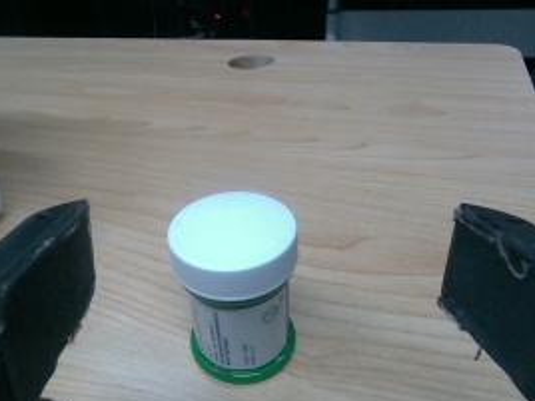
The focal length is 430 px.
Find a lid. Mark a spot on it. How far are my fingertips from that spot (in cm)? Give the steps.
Where the fingertips would meet: at (258, 238), depth ≈ 11.2 cm
Lid: at (232, 230), depth ≈ 13.3 cm
Ahead = object depth - fingertip depth = 13.3 - 11.2 = 2.1 cm
Right of the fingertips ≈ -0.6 cm
Down from the fingertips ≈ -0.1 cm
Total distance = sqrt(ahead^2 + right^2 + down^2) = sqrt(2.1^2 + (-0.6)^2 + (-0.1)^2) = 2.2 cm
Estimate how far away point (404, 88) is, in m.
0.352
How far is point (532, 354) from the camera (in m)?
0.073
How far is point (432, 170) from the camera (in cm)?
24.6
